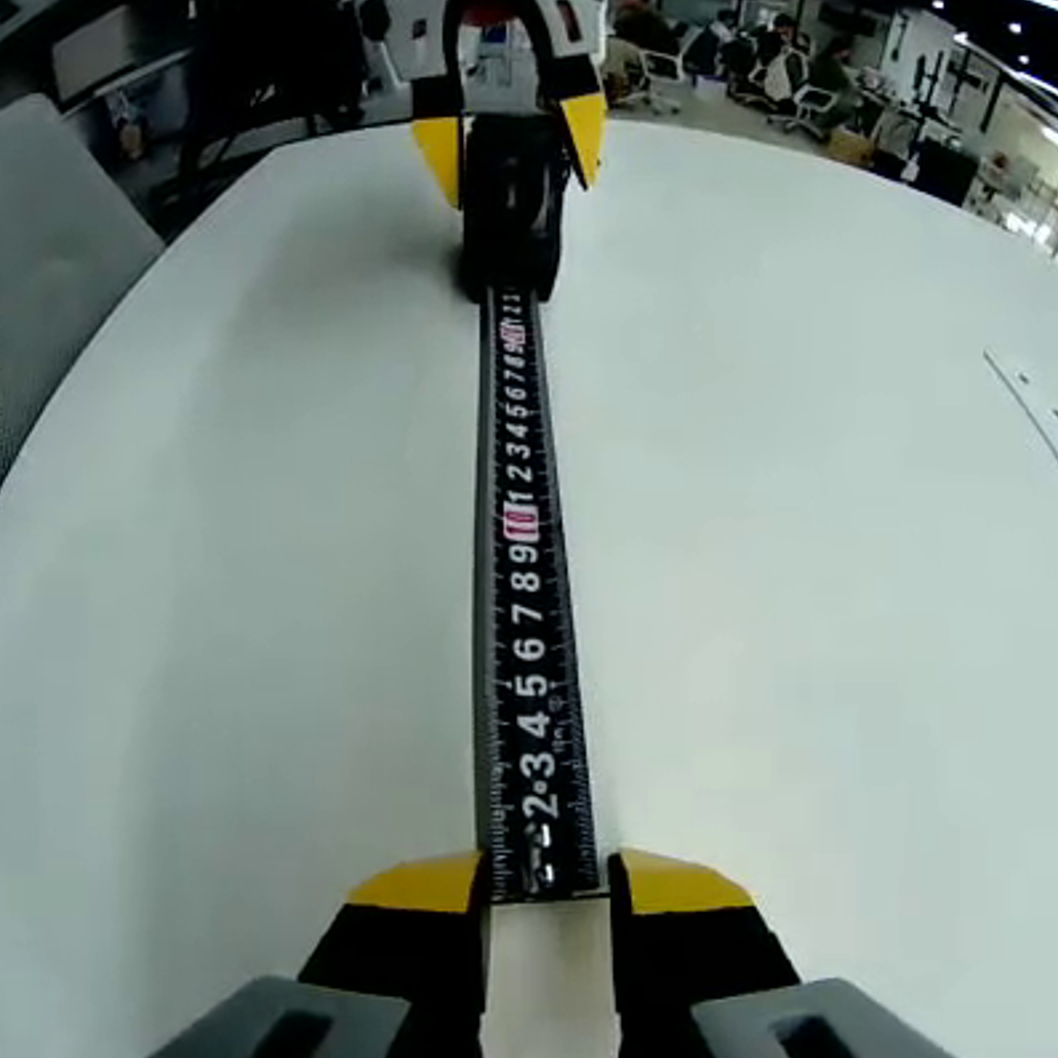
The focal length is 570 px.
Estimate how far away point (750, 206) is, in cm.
34.0
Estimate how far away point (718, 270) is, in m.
0.274
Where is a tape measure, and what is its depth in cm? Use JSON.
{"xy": [534, 776], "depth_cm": 12.6}
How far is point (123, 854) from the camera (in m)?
0.119
